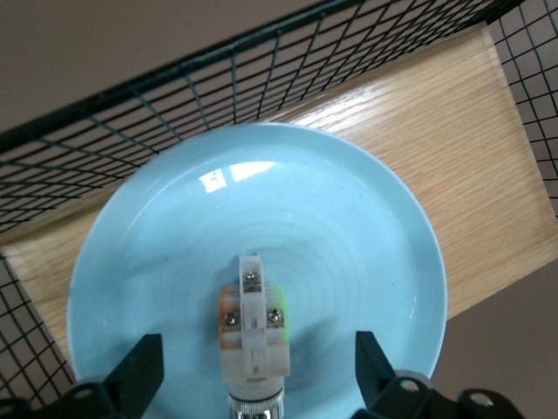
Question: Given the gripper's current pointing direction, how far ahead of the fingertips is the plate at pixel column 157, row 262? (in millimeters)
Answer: 9 millimeters

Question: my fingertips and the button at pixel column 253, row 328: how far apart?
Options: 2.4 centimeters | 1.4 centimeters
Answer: 2.4 centimeters

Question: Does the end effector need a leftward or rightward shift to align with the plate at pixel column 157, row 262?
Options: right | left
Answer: left

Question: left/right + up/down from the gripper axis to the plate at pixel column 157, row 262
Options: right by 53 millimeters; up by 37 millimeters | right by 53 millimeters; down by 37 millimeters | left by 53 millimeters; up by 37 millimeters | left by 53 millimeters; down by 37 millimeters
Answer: left by 53 millimeters; up by 37 millimeters

